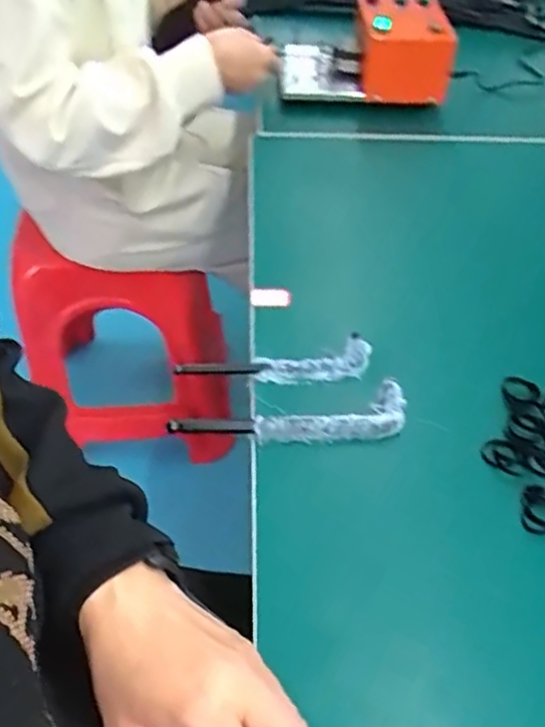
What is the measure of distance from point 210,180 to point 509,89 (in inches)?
17.53

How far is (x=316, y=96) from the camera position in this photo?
896mm

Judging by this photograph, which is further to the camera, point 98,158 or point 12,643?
point 98,158

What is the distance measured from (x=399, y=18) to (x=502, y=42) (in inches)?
10.34

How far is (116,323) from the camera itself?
1.599 meters

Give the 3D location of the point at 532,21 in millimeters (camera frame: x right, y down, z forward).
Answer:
(409, -533, 1054)

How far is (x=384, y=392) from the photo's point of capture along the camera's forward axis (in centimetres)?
51.2

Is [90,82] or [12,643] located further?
[90,82]

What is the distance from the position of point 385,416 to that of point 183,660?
256 mm

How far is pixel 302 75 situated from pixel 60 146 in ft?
1.208

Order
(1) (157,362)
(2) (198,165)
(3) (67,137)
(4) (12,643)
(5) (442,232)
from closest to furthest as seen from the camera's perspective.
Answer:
(4) (12,643) < (3) (67,137) < (5) (442,232) < (2) (198,165) < (1) (157,362)

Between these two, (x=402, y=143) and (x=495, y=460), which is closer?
(x=495, y=460)

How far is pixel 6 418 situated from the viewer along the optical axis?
368 millimetres

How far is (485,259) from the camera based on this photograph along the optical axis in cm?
86.2

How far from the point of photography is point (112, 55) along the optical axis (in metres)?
0.822

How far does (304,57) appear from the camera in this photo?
0.924m

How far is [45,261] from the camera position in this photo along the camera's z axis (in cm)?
109.2

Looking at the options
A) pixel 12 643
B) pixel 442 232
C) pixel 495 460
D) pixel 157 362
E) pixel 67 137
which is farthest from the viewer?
pixel 157 362

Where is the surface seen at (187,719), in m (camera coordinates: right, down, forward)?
(-0.037, 0.152, 0.265)

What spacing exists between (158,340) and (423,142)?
905mm

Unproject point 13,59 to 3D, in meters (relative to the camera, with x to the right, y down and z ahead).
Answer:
(-0.266, -0.311, 0.711)

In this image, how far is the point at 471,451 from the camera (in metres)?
0.479

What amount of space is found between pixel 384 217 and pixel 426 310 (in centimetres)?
14.2
